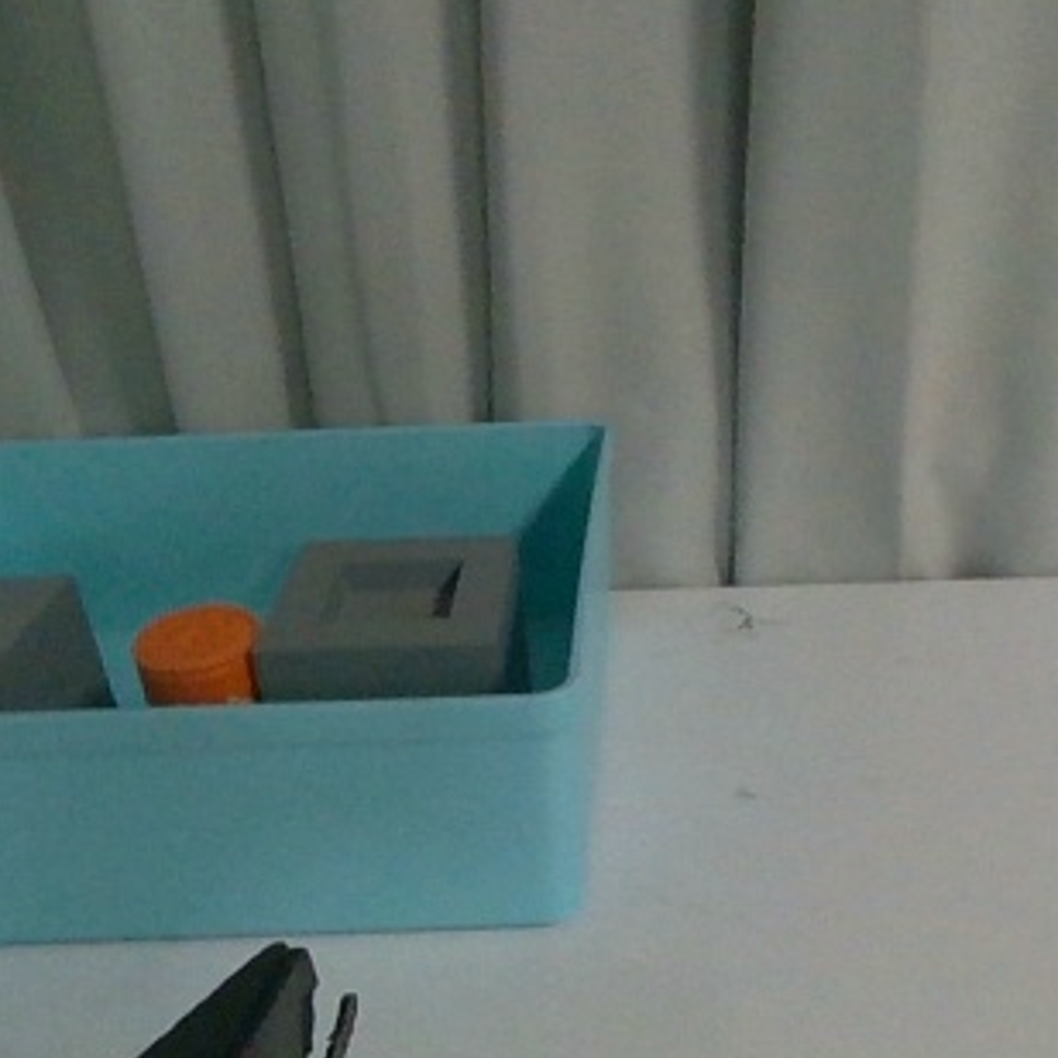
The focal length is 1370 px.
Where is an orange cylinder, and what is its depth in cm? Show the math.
Pixel: (194, 650)
Edges: (135, 654), (252, 654)
Span in pixels = 252 - 135 = 117 px
True span ≈ 4.3 cm
Distance from the camera = focal length · true span / span in pixels = 1370 · 4.3 / 117 = 50.4 cm
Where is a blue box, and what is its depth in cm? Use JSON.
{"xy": [300, 819], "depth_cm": 45.4}
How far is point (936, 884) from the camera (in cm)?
50.6
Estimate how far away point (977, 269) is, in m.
0.613
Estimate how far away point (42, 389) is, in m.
0.635
